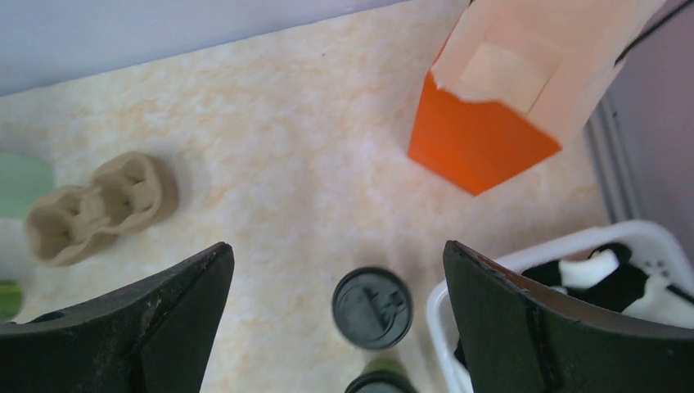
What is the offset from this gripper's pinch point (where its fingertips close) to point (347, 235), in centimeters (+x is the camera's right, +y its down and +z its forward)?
(0.4, 3.2, 36.3)

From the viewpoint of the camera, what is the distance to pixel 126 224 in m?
0.48

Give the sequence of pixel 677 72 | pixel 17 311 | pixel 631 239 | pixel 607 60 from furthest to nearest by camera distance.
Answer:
pixel 17 311 > pixel 677 72 > pixel 631 239 > pixel 607 60

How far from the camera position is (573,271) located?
39.3cm

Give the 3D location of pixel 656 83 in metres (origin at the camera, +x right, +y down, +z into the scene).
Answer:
(0.383, -0.144, 0.433)

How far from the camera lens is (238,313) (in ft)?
1.70

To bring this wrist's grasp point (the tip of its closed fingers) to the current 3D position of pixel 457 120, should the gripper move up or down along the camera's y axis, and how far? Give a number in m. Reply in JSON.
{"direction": "up", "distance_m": 0.086}

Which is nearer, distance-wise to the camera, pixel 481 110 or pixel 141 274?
pixel 481 110

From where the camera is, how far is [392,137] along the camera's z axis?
0.52m

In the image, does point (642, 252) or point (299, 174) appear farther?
point (299, 174)

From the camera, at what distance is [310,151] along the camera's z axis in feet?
1.76

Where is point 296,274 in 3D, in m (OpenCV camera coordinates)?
(-0.074, 0.110, 0.514)

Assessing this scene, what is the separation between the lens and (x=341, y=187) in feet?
1.71

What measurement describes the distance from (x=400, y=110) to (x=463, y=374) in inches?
13.94

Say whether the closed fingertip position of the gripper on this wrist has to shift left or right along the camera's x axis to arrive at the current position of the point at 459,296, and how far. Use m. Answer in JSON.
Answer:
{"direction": "right", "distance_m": 0.045}

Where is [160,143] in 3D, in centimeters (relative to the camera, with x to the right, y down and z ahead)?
(-30.4, -9.0, 57.3)

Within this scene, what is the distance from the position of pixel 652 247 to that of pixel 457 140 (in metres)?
0.24

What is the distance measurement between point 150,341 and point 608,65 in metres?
0.30

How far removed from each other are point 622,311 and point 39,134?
35.41 inches

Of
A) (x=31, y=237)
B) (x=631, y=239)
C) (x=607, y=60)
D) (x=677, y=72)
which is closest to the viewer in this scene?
(x=607, y=60)

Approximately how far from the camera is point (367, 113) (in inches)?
20.95

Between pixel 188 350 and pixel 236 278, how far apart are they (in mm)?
443

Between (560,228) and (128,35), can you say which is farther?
(128,35)

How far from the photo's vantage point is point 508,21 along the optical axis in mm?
519

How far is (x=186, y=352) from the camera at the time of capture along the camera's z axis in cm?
10.4

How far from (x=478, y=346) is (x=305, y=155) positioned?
452 millimetres

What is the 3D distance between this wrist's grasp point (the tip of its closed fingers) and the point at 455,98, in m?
0.17
